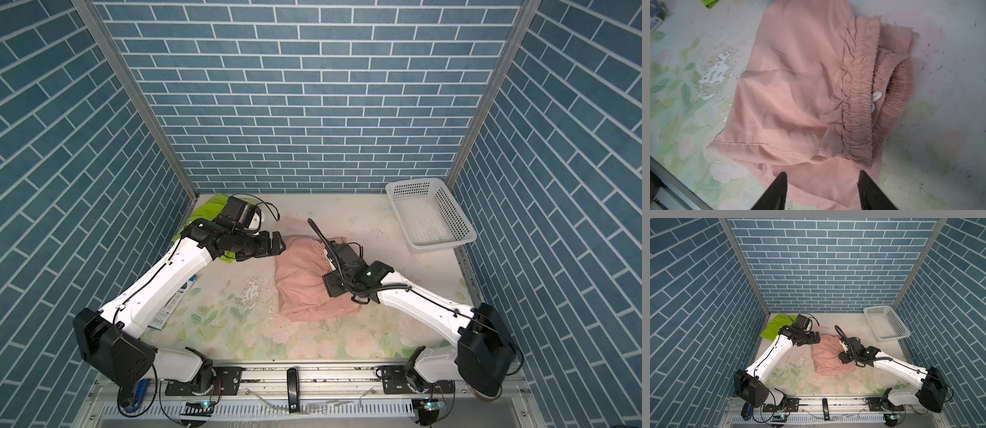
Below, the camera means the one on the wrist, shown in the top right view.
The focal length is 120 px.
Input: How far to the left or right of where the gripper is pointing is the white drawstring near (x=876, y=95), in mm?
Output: I'd say 79 mm to the right.
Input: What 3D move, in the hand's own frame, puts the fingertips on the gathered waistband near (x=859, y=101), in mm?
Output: 56 mm to the right, 22 mm up and 90 mm forward.
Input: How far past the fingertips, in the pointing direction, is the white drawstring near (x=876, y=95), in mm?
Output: Looks like 92 mm.
